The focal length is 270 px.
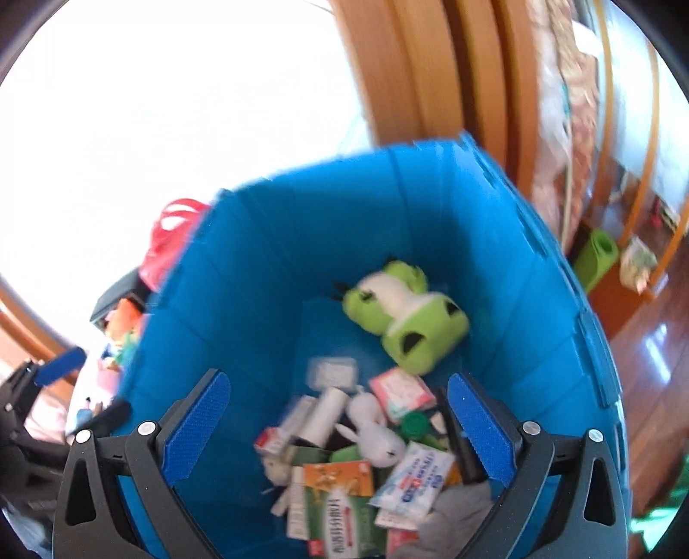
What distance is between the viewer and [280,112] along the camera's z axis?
407 millimetres

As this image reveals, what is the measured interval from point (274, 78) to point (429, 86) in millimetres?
303

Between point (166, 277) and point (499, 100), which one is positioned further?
point (499, 100)

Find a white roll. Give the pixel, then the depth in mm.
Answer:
(323, 413), 377 mm

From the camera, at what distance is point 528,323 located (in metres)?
0.189

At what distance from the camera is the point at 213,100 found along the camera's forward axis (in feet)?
1.198

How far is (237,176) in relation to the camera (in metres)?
0.503

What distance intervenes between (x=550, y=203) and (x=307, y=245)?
837 millimetres

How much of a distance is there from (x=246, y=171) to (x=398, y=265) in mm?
366

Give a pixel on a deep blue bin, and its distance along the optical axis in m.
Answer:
(388, 207), 0.402 m

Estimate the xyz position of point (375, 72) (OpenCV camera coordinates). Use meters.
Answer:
(0.068, -0.428, 0.381)

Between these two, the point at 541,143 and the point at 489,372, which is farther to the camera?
the point at 541,143

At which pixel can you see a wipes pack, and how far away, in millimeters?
(414, 482), 262 millimeters

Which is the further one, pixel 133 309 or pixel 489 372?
pixel 133 309

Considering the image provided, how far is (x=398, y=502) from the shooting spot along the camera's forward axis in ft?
0.790

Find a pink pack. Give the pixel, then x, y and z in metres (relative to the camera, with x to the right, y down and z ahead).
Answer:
(401, 391), at (0.091, 0.148, 0.369)

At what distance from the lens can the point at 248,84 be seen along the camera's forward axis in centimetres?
35.3

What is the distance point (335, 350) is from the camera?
19.05 inches

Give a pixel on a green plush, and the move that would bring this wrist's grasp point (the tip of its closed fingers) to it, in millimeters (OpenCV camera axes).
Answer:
(405, 318), offset (92, 1, 239)

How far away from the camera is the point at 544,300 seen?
0.161 m

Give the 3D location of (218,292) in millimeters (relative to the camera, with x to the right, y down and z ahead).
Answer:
(-167, 0, 339)

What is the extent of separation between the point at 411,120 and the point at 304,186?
0.306 meters

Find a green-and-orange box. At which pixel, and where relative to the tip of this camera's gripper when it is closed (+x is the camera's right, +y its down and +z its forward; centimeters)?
(340,495), offset (0.0, 20.9, 12.5)
